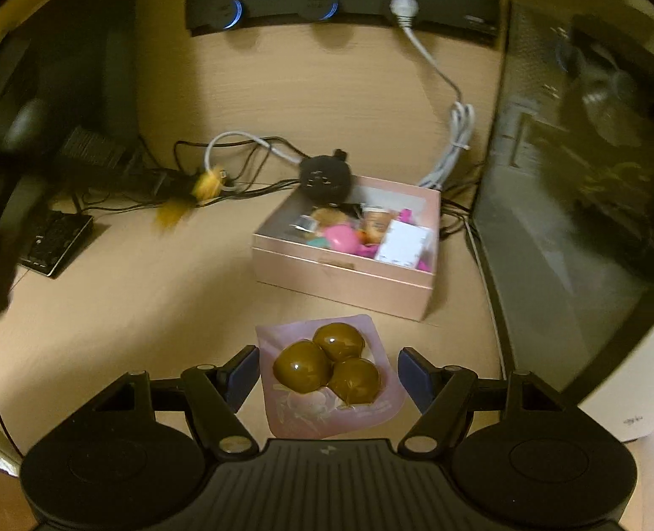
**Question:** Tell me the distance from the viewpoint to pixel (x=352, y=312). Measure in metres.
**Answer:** about 0.337 m

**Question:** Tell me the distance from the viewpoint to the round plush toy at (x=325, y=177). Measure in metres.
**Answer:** about 0.385 m

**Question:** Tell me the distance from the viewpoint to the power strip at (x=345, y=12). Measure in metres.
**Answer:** about 0.332 m

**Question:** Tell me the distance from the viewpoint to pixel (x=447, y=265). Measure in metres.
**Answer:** about 0.405 m

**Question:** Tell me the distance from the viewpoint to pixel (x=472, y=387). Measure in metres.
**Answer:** about 0.072 m

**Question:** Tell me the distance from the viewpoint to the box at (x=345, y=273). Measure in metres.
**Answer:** about 0.315 m

